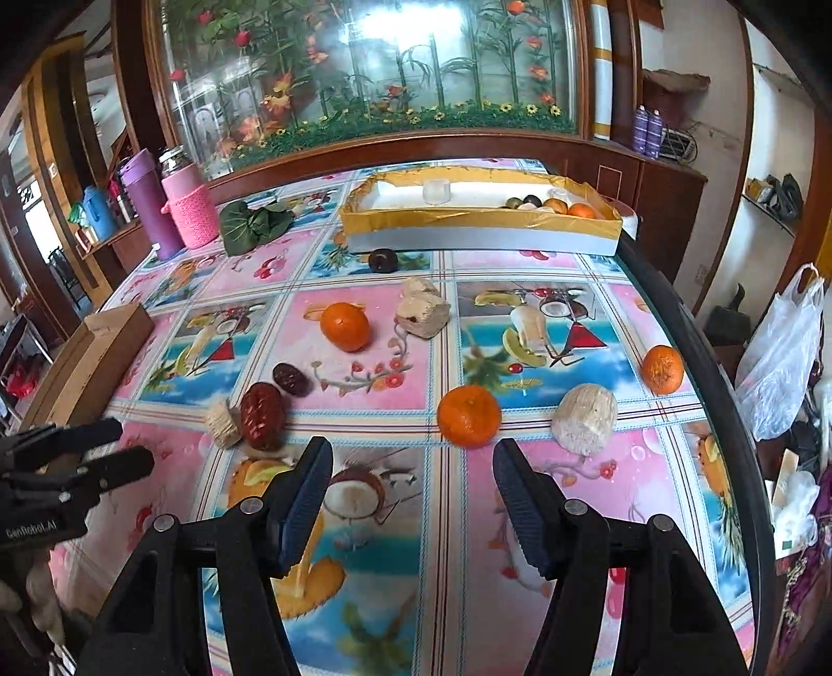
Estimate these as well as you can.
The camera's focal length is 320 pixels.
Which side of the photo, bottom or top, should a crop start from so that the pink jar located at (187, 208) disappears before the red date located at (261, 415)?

top

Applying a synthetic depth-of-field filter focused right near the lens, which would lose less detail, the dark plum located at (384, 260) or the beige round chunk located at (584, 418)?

the beige round chunk

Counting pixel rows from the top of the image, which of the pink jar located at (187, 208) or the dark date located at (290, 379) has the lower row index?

the pink jar

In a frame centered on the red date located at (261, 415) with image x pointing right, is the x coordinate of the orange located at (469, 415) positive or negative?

positive

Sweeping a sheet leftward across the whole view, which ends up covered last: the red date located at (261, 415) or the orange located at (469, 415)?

the red date

